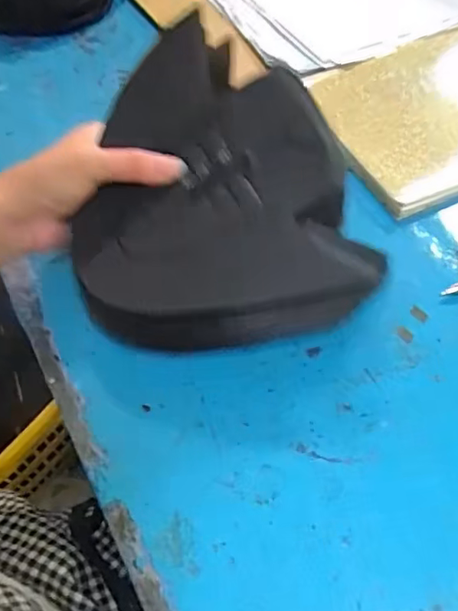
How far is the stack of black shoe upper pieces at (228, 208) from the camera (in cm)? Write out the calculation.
Opposite edges: (193, 10), (193, 352)
Physical size ≈ 22.6 cm
Size in the image = 352 - 10 = 342 px
Focal length ≈ 540 px
Distance from the camera = focal length · physical size / size in the image = 540 · 22.6 / 342 = 35.7 cm
